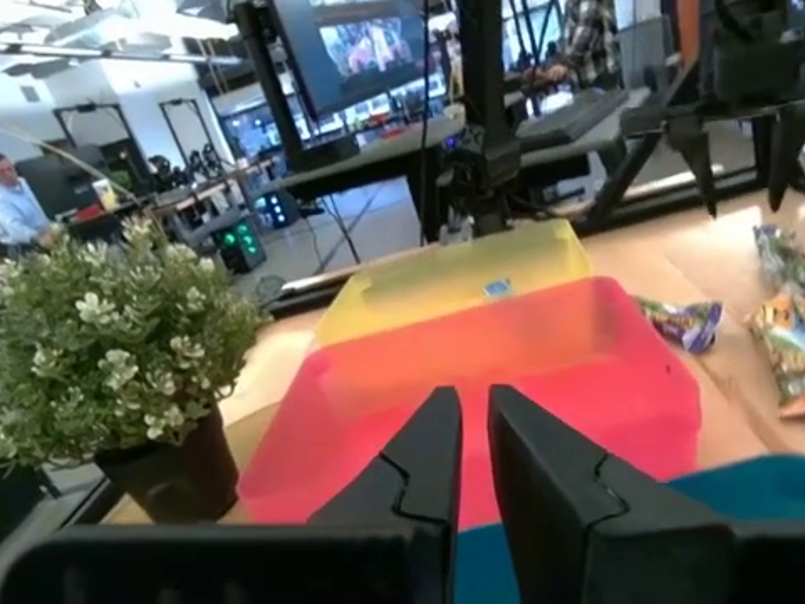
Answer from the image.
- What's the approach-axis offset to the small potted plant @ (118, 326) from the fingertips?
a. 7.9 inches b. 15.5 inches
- a
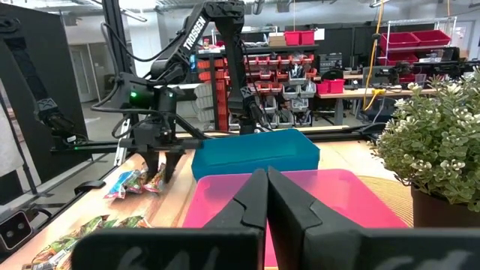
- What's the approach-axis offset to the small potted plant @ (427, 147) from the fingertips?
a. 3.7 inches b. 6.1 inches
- b
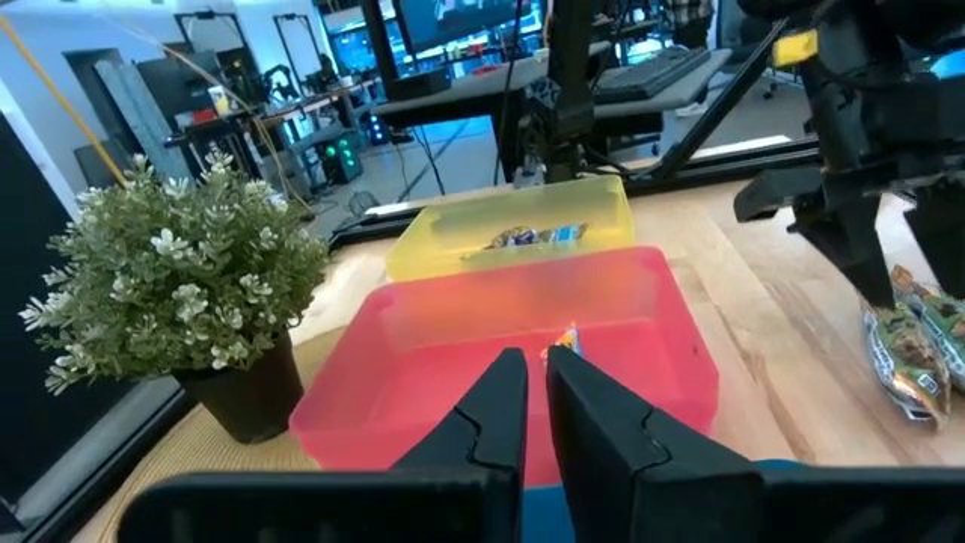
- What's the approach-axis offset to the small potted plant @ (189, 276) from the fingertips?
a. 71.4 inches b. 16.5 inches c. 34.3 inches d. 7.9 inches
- d
